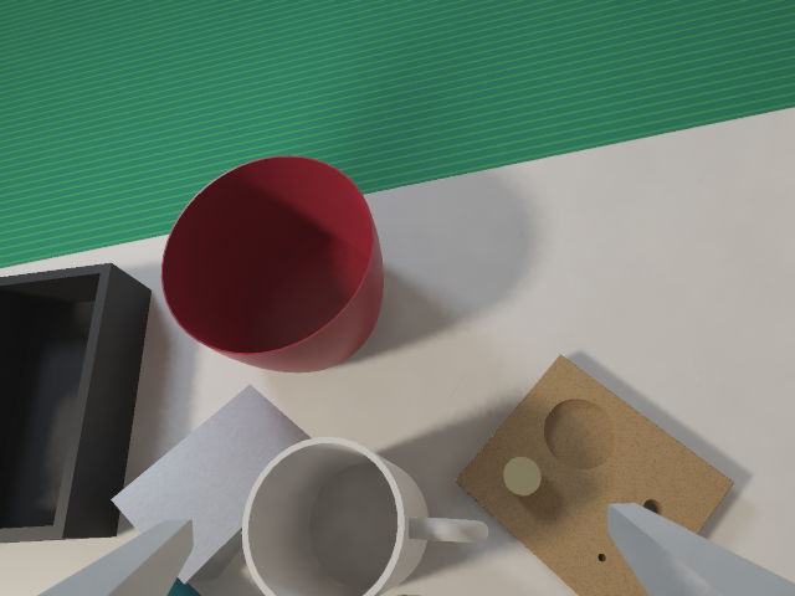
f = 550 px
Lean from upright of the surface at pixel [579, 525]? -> about 90 degrees
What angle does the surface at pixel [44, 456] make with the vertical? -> about 90 degrees
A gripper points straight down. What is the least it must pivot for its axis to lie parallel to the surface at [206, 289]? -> about 9 degrees
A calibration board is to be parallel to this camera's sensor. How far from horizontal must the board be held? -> about 25 degrees
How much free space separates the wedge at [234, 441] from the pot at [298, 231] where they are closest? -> about 2.0 cm
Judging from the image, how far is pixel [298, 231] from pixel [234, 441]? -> about 15.8 cm
